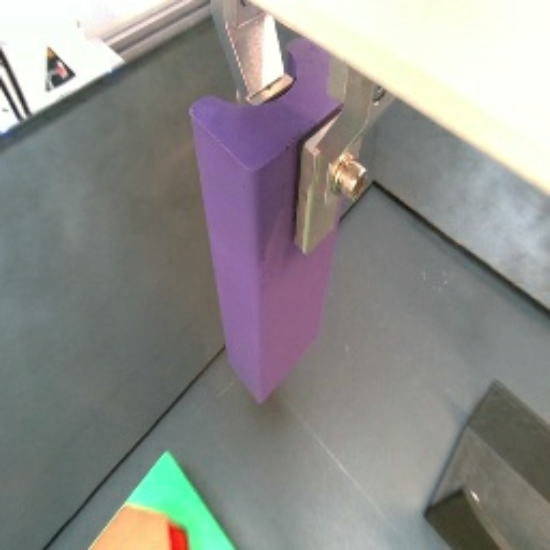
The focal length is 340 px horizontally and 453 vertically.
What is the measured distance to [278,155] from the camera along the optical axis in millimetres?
127

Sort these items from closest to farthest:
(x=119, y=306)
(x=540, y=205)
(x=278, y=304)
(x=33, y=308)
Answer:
(x=278, y=304) → (x=33, y=308) → (x=119, y=306) → (x=540, y=205)

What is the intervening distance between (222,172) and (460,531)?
260mm

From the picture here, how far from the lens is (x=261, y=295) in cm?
17.2

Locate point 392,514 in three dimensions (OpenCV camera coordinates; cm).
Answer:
(10.5, 15.1, 28.3)

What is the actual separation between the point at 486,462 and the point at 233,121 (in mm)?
311

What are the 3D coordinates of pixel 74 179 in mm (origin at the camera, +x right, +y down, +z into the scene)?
(-158, -60, 271)

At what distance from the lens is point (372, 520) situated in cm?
28.1

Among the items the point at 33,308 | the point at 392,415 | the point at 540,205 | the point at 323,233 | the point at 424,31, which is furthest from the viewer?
the point at 540,205

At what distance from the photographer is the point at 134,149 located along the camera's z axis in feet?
0.97

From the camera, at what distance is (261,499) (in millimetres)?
290

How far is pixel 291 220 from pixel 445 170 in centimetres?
33.8

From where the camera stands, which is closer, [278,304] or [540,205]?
[278,304]

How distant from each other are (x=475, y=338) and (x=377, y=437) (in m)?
0.14

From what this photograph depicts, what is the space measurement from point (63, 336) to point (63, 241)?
2.26 inches

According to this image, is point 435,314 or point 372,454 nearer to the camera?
point 372,454

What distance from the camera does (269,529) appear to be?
28.0 centimetres

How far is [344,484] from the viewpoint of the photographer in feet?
0.97

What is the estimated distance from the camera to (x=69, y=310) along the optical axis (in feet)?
0.89

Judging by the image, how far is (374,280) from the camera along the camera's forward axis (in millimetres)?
391

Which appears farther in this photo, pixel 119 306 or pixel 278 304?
pixel 119 306

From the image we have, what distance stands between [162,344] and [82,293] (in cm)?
7.6

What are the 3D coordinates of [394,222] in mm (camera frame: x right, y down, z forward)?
(161, -53, 431)
